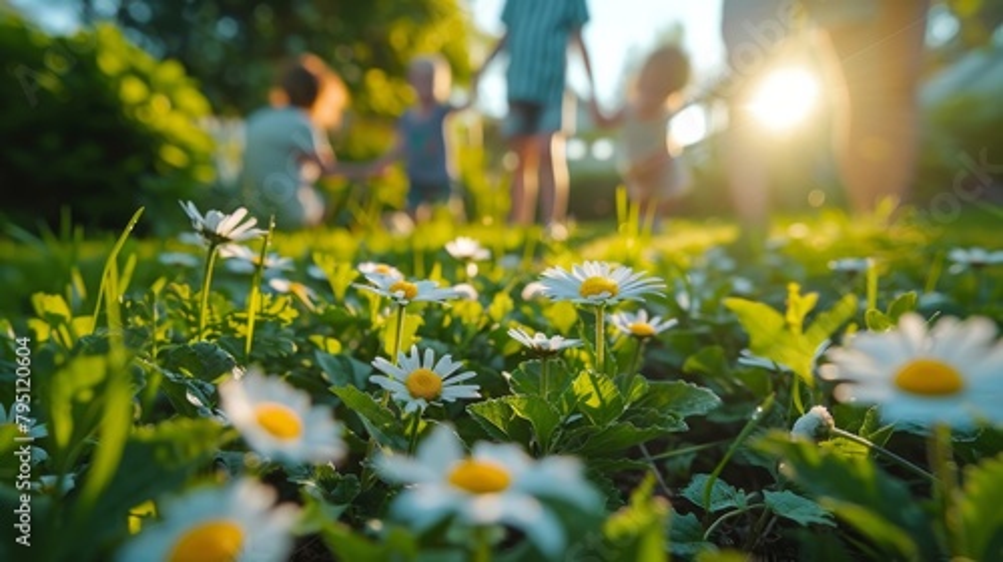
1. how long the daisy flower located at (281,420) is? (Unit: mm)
48mm
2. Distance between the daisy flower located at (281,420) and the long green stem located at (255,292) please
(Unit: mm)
124mm
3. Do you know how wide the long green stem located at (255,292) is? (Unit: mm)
4mm
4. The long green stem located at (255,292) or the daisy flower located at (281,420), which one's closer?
The daisy flower
